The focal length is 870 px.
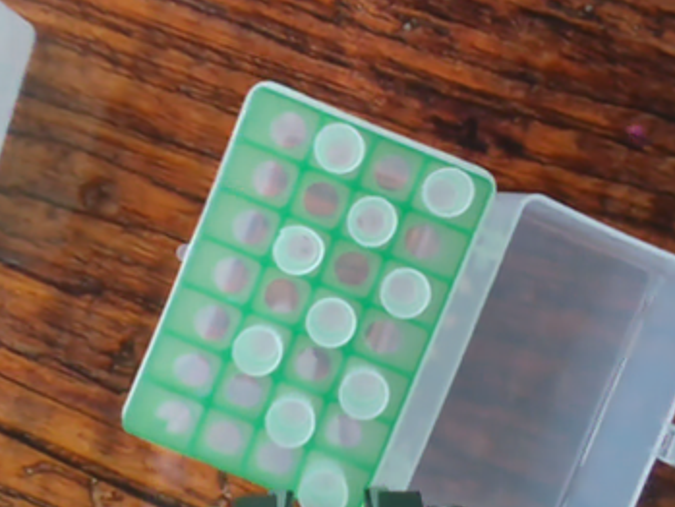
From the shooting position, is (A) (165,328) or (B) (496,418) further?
(B) (496,418)

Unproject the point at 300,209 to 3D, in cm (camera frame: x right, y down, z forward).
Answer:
(-1.2, -1.4, 27.9)

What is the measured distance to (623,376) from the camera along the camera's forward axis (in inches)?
13.53

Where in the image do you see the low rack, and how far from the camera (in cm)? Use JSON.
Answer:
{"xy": [202, 242], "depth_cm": 28.5}

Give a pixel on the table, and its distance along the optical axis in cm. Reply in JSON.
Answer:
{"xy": [202, 2], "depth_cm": 41.1}

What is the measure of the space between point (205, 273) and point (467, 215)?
3.39 inches

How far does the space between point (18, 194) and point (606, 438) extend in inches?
11.21

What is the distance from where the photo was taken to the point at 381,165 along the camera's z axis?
27.7 centimetres

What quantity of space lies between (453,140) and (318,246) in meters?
0.164

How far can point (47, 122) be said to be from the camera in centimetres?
41.4

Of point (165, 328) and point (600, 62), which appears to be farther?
point (600, 62)

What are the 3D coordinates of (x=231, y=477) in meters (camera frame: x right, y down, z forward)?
(-0.051, 0.108, 0.421)

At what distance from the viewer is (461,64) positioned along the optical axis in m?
0.412

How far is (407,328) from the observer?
27.6 centimetres

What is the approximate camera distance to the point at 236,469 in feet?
0.932

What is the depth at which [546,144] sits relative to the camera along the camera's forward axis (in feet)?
1.355

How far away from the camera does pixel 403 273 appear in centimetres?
26.8

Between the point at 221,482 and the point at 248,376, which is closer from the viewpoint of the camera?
the point at 248,376

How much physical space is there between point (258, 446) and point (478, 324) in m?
0.164
